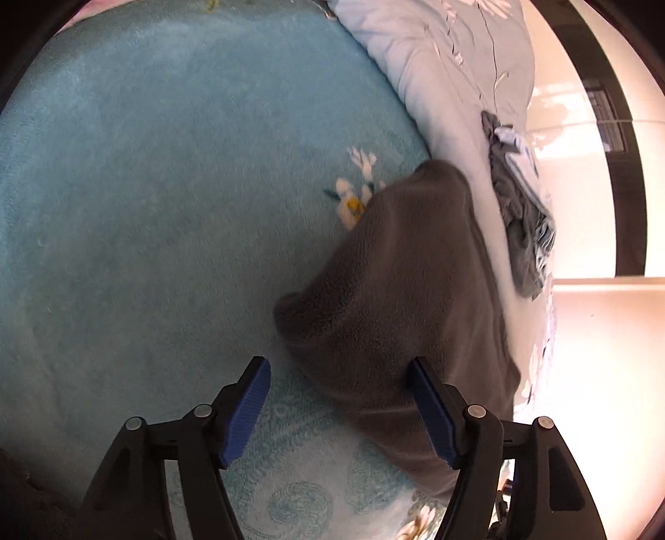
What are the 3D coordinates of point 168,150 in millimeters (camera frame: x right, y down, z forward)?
(-93, -78, 103)

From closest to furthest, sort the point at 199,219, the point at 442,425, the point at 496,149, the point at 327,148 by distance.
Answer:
the point at 442,425
the point at 199,219
the point at 327,148
the point at 496,149

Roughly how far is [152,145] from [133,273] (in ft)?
0.237

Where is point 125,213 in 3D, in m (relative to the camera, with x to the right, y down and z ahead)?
(-0.107, -0.039, 0.091)

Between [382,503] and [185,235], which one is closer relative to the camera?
[185,235]

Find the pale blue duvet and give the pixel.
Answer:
(441, 71)

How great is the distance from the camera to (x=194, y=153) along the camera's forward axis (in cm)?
11.3

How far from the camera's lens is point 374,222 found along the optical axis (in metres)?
0.119

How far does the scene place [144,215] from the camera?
0.099 meters

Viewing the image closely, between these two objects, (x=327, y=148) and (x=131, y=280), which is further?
(x=327, y=148)

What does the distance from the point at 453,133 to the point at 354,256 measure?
235mm

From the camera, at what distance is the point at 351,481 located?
0.577 feet

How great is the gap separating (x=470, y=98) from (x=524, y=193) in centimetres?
20.1

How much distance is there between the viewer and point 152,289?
10.3 cm

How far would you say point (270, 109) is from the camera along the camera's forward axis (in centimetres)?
14.2

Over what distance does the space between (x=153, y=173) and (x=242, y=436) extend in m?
0.133

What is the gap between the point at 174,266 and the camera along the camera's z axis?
11.0cm

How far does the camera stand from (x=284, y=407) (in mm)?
146
